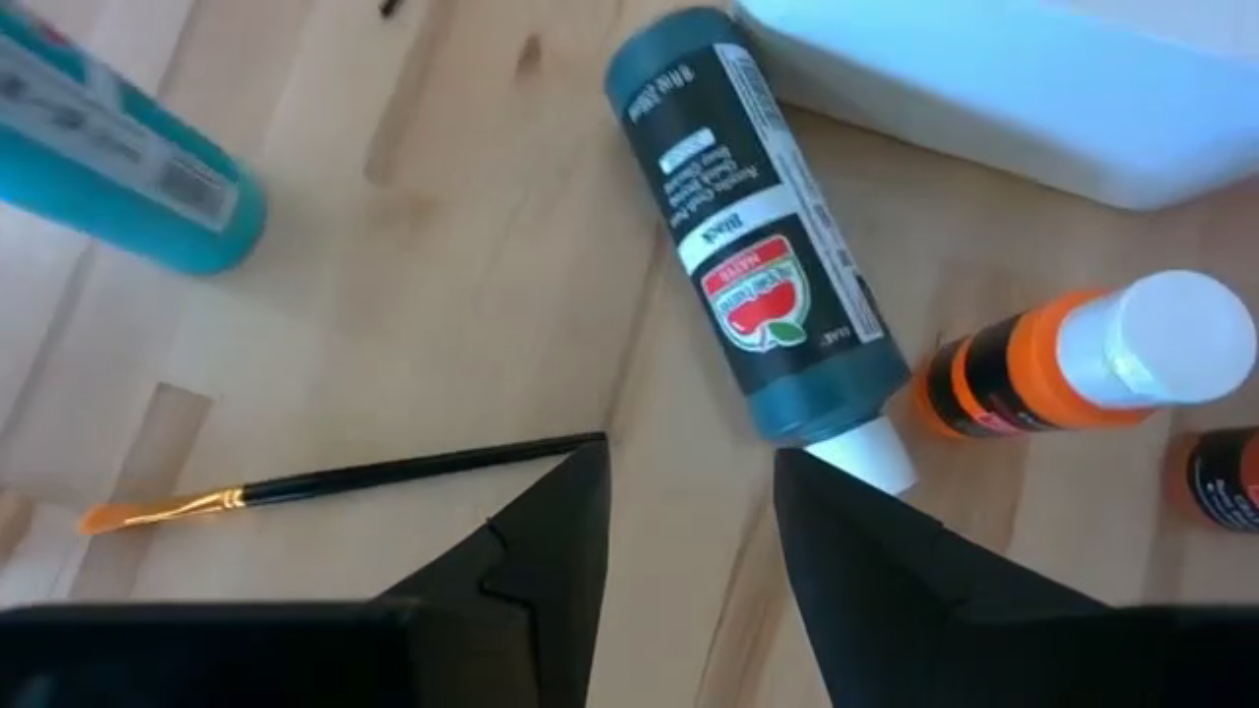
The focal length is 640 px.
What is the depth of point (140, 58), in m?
0.26
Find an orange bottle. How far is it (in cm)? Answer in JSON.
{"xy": [1063, 364], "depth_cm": 14.3}
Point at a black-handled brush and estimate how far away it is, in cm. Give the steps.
Pixel: (374, 478)
Endpoints: (82, 522), (604, 435)
Size in the image = sqrt((604 - 82)**2 + (522 - 435)**2) = 529 px
Real size ~ 18.8 cm
Depth = focal length * real size / size in the image = 640 * 18.8 / 529 = 22.7 cm
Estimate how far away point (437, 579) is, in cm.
6.2
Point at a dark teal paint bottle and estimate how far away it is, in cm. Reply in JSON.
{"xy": [758, 256], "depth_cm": 18.3}
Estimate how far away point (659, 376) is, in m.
0.23
